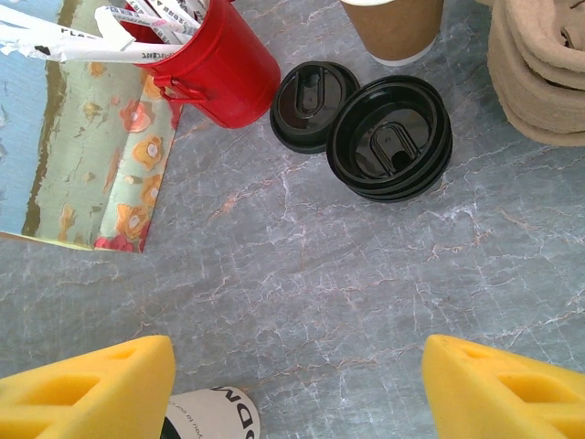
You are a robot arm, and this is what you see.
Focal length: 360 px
### the move from the black lid at 313,91 to the brown cup at 397,29 in camera left/right, up/down, forward/back?
right: 5.8 cm / up: 2.5 cm / back: 6.2 cm

### The brown cup at 397,29 is where the red cup at 224,72 has to end up. Which way does it move, left or right?
right

### Approaching the red cup at 224,72: gripper up or down in frame?
up

